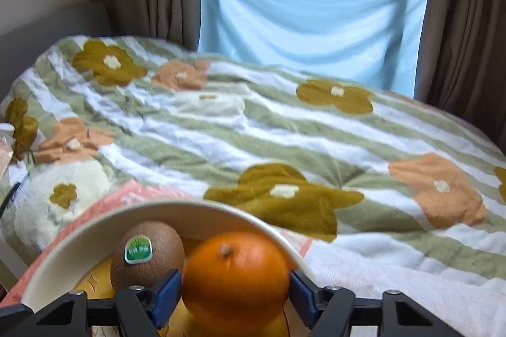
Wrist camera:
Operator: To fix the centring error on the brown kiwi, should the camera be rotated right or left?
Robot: Left
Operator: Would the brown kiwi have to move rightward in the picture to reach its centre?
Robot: Yes
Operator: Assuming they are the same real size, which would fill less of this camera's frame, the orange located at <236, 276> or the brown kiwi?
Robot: The brown kiwi
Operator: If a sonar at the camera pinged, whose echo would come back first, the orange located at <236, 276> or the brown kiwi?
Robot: The orange
